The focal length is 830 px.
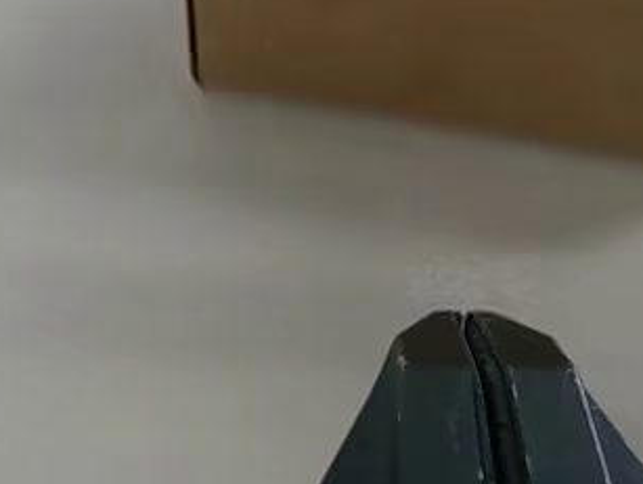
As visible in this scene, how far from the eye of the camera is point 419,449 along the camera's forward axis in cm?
6.5

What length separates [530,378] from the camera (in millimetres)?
71

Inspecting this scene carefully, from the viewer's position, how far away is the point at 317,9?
190mm

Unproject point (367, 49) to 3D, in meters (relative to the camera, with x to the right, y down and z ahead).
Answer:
(0.011, -0.045, 0.195)

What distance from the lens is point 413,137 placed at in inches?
7.87

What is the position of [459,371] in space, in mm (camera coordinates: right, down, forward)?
(12, 12, 73)

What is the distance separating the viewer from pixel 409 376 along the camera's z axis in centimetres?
7.3

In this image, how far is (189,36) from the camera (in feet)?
0.674

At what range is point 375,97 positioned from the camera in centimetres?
20.3

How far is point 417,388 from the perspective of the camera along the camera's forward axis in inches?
2.81

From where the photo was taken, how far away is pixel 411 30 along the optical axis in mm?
189

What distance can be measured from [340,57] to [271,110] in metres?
0.021

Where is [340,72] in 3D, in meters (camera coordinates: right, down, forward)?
(0.005, -0.040, 0.201)

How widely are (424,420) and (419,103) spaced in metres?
0.143
